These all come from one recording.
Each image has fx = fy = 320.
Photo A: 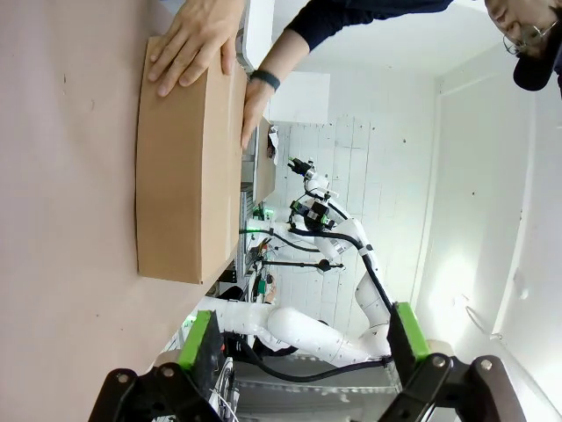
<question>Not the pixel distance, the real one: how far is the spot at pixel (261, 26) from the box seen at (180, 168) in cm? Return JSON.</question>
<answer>{"answer_cm": 114.2}</answer>
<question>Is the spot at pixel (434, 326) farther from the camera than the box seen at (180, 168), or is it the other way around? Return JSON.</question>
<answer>{"answer": "spot at pixel (434, 326)"}</answer>
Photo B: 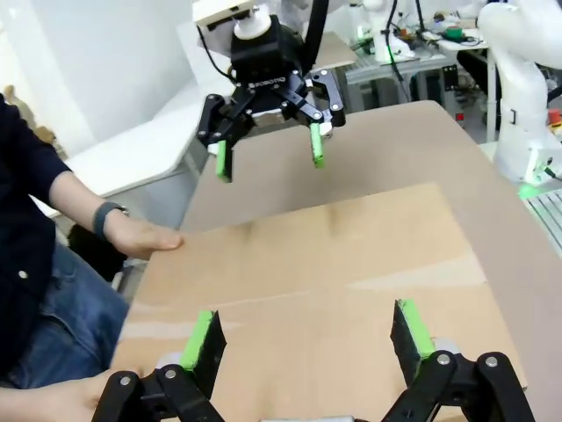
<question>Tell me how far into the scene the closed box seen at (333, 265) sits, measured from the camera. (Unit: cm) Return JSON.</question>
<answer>{"answer_cm": 28.4}</answer>
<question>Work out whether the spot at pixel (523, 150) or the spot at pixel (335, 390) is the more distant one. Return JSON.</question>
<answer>{"answer": "spot at pixel (523, 150)"}</answer>
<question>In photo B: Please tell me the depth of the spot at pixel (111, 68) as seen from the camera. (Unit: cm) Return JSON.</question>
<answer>{"answer_cm": 155.0}</answer>
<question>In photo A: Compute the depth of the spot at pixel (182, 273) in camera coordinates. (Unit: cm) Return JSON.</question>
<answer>{"answer_cm": 42.8}</answer>
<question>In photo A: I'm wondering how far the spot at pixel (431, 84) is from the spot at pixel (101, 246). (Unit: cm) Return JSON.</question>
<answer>{"answer_cm": 343.8}</answer>
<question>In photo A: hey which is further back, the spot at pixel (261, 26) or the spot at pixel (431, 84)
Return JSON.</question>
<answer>{"answer": "spot at pixel (431, 84)"}</answer>
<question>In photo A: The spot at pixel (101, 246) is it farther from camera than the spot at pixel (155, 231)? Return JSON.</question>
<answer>{"answer": false}</answer>
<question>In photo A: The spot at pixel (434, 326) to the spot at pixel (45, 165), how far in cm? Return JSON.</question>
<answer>{"answer_cm": 325.1}</answer>
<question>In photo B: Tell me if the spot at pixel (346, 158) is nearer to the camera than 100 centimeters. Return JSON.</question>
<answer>{"answer": true}</answer>
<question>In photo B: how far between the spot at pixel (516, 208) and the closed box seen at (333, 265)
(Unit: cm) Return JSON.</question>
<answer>{"answer_cm": 32.2}</answer>
